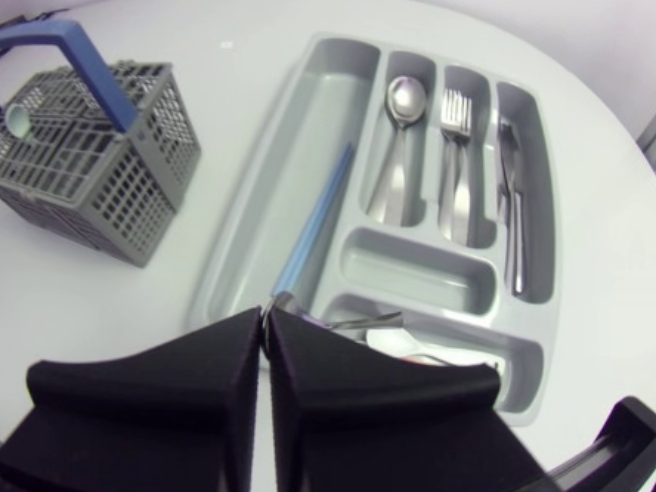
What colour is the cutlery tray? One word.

Grey

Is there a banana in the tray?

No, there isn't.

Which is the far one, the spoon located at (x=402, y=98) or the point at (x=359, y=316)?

spoon located at (x=402, y=98)

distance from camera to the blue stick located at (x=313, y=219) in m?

0.30

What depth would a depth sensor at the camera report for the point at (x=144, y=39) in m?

0.45

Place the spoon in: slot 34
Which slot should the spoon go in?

Slot 34

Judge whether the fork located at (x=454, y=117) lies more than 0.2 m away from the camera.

Yes.

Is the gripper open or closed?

Closed, or nearly so

